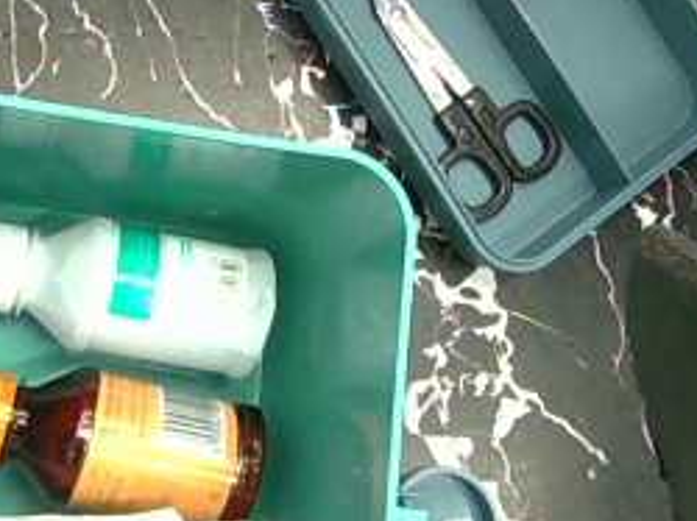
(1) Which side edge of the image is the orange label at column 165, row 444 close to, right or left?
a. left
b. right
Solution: a
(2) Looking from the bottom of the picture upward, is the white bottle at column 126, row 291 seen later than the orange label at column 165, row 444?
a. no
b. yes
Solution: b
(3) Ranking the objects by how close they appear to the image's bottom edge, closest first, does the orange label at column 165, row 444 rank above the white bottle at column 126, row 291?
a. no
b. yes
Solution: b
